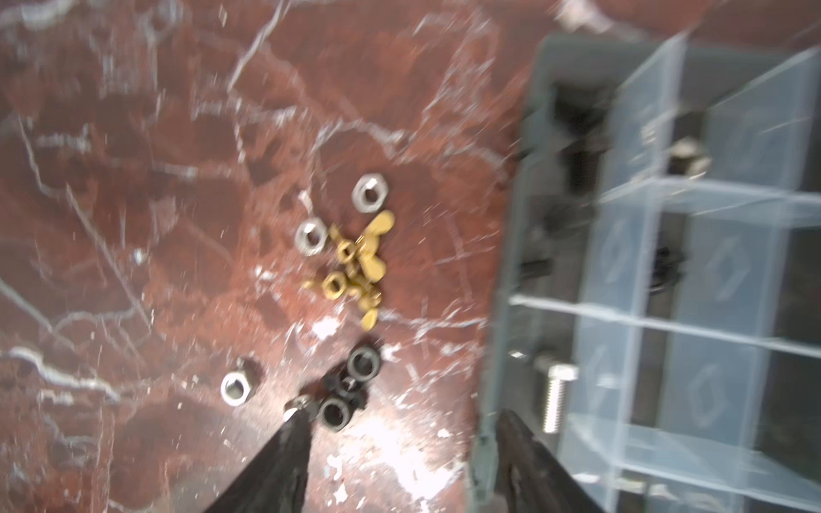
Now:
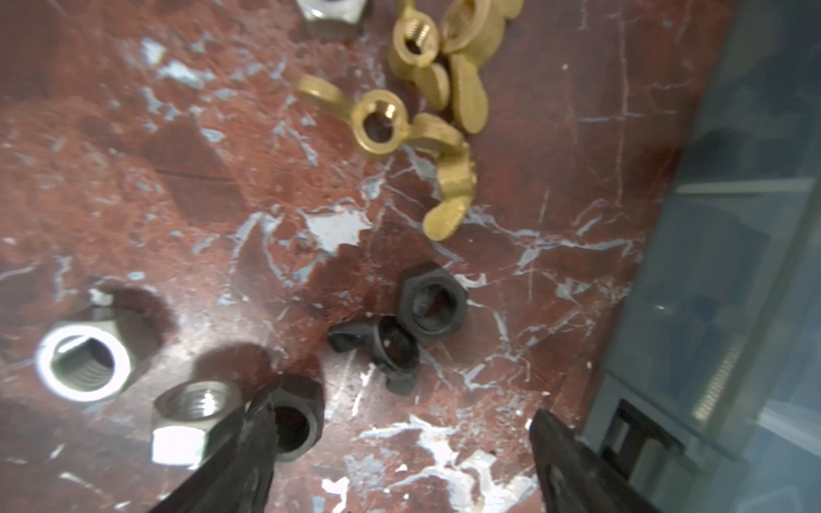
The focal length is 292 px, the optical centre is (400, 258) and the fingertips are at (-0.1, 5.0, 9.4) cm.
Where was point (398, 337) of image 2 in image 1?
[353, 378]
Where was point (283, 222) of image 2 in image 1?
[303, 327]
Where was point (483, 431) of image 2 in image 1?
[412, 435]
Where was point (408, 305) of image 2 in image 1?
[353, 365]
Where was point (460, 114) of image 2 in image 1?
[368, 276]
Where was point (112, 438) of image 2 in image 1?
[242, 425]
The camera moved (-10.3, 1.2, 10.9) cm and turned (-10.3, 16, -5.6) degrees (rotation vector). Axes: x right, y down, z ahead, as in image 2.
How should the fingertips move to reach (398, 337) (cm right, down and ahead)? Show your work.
Match in image 1: (353, 378)
Lens distortion: small
Without the rotation = (353, 378) rotated by (10.3, -16, 5.6) degrees = (258, 319)
Disparity in x = 258 - 398 = -140 px
Pixels from centre = 258 - 400 = -142 px
Depth = (focal length × move right - pixels from centre × move ahead) / disparity = (292 × (-10.3) - (-142) × 10.9) / (-140) = (-3007.6 - (-1547.8)) / (-140) = -1459.8 / (-140) = 10.4 cm
Right of the camera ≈ -0.1 cm
Down from the camera ≈ 2.6 cm
From the fingertips = (right, down, depth) - fingertips = (-0.1, 2.6, 10.4) - (-0.1, 5.0, 9.4) = (0.0, -2.4, 1.0) cm
Would the fingertips close on that exact spot? no
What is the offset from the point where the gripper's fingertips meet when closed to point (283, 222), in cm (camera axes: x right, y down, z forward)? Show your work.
Match in image 1: (303, 327)
Lens distortion: small
Without the rotation = (303, 327) rotated by (10.3, -16, 5.6) degrees = (199, 264)
Disparity in x = 199 - 283 = -84 px
Pixels from centre = 199 - 400 = -201 px
Depth = (focal length × move right - pixels from centre × move ahead) / disparity = (292 × (-10.3) - (-201) × 10.9) / (-84) = (-3007.6 - (-2190.9)) / (-84) = -816.7 / (-84) = 9.7 cm
Right of the camera = (x - centre x) × depth / focal length = (283 - 400) × 9.7 / 292 = -3.9 cm
Down from the camera = (y - centre y) × depth / focal length = (222 - 258) × 9.7 / 292 = -1.2 cm
From the fingertips = (right, down, depth) - fingertips = (-3.9, -1.2, 9.7) - (-0.1, 5.0, 9.4) = (-3.8, -6.2, 0.3) cm
Would the fingertips close on that exact spot? no
